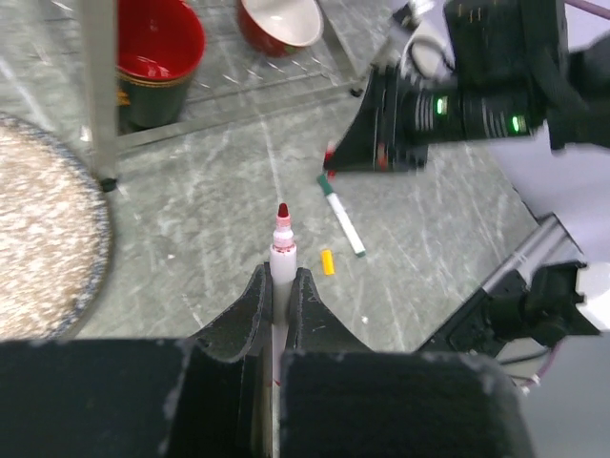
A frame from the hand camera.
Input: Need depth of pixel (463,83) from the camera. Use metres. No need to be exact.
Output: Maybe 0.28 metres.
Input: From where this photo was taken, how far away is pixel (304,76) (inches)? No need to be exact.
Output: It's about 22 inches away.
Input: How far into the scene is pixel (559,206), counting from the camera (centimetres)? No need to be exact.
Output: Roughly 69 centimetres.
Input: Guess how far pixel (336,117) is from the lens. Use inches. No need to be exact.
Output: The camera is 22 inches from pixel (336,117).
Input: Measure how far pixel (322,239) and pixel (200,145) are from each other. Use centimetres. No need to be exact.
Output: It comes to 19 centimetres.
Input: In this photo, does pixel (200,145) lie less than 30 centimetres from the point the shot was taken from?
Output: no
